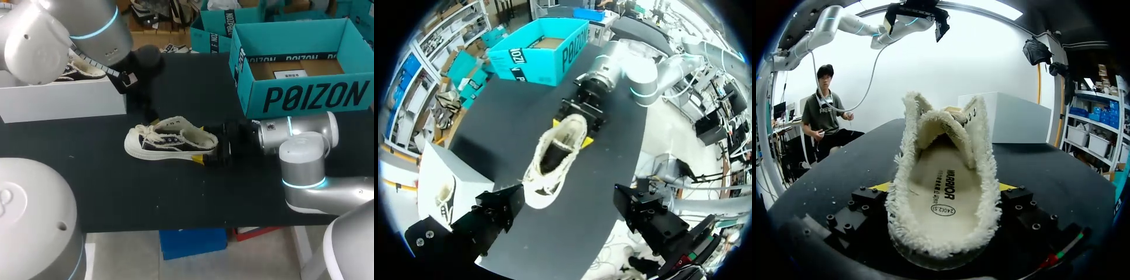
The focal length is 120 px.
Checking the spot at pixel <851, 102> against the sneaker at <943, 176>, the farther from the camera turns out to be the spot at pixel <851, 102>.
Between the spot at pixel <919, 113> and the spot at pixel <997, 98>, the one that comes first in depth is the spot at pixel <919, 113>.
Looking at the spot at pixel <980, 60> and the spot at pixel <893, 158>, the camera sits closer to the spot at pixel <893, 158>.
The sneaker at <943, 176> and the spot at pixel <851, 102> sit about 192.1 cm from each other.
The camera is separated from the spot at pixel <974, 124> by 12.0 cm.
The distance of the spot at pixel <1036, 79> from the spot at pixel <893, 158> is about 195.3 cm.
